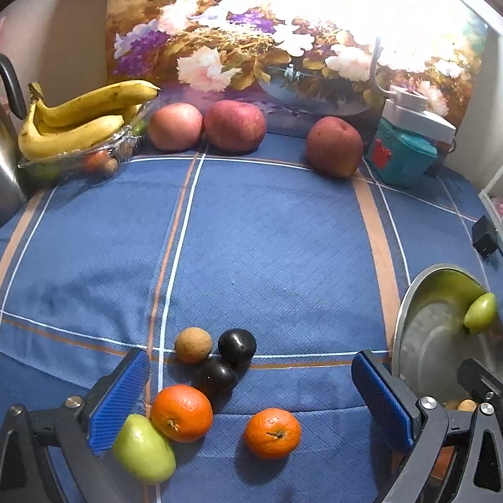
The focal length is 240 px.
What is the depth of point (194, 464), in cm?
13.3
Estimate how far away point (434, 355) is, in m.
0.186
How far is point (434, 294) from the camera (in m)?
0.207
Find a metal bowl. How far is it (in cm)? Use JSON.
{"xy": [432, 342], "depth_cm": 19.2}
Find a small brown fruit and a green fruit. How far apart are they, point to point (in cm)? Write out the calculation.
Small brown fruit: pixel (192, 343), depth ≈ 15.5 cm
Green fruit: pixel (144, 452), depth ≈ 10.9 cm
Difference in the image plane ≈ 6.7 cm
Depth difference = 15.5 - 10.9 = 4.6 cm
Total distance = √(difference in the image plane² + depth difference²) = √(6.7² + 4.6²) = 8.1 cm
